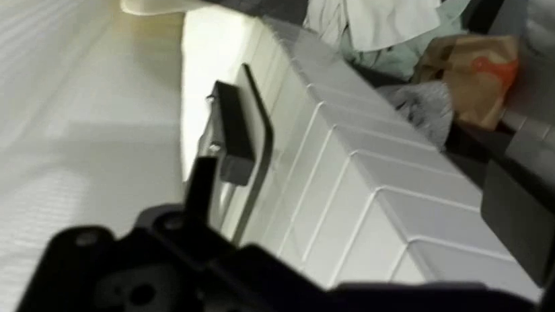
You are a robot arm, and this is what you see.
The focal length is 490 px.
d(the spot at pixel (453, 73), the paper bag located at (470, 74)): 3.5 cm
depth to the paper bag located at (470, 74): 108.8 cm
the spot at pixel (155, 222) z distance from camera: 11.5 cm
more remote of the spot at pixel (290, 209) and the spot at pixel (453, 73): the spot at pixel (453, 73)
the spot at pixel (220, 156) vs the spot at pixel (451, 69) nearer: the spot at pixel (220, 156)
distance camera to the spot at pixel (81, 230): 10.8 cm
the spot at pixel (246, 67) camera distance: 84.4 cm
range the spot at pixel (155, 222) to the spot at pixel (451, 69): 109.6 cm
